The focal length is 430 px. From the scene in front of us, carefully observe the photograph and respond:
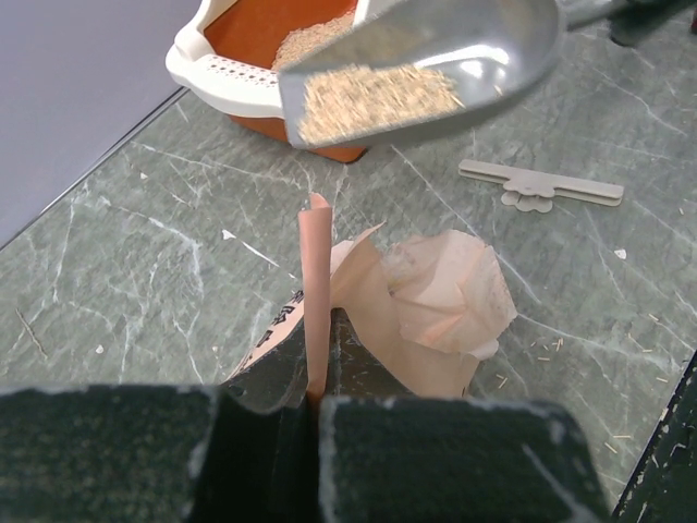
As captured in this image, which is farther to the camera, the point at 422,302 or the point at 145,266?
the point at 145,266

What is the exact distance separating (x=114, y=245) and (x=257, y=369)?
511mm

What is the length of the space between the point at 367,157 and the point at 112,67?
1.386 ft

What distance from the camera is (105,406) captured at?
33 mm

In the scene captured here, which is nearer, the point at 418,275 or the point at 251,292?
the point at 418,275

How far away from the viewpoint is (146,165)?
595 mm

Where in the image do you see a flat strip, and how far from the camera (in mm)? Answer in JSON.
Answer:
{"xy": [539, 187], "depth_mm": 389}

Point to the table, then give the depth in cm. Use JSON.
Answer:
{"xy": [131, 262], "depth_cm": 49.8}

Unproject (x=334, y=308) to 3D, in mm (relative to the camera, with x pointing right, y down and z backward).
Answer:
(-4, 14, -137)

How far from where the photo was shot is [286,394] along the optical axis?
0.07m

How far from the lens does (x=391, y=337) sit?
16.6 cm

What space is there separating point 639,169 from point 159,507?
471 mm

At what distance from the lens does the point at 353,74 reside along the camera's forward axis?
0.23 metres

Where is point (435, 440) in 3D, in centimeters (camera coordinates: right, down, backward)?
(0.7, 1.3, -3.2)

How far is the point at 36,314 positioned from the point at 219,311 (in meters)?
0.24

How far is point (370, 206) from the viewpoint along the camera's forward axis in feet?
1.47

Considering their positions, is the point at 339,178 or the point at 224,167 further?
the point at 224,167

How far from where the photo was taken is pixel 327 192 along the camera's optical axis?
0.48m

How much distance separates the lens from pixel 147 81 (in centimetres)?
66.5
